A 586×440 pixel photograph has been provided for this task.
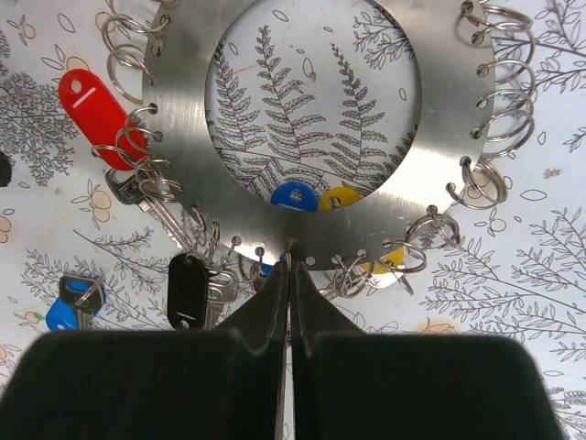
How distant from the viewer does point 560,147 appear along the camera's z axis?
0.146 metres

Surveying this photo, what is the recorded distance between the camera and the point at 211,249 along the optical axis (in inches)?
7.08

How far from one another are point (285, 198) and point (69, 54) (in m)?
0.113

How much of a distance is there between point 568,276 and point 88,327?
0.823 feet

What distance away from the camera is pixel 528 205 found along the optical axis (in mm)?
156

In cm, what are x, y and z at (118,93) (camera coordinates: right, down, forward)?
(-7.8, -5.8, 15.9)

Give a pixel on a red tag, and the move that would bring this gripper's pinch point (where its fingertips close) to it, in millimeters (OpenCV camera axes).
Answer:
(92, 114), offset (-89, -68, 11)

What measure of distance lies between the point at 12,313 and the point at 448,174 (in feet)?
0.818

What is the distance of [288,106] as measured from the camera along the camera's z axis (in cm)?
15.3

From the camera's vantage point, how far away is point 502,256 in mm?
165

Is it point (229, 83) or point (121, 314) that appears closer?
point (229, 83)

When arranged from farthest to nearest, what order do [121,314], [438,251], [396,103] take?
[121,314] → [438,251] → [396,103]

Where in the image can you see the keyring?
(184, 92)

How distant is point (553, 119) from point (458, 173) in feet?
0.138

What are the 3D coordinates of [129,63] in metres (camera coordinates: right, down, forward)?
(-0.071, -0.069, 0.154)

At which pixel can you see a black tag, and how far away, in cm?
(188, 289), 18.6 cm

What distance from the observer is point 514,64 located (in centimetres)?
13.8

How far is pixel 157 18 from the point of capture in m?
0.145

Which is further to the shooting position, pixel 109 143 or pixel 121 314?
pixel 121 314

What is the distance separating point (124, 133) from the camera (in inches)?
6.32
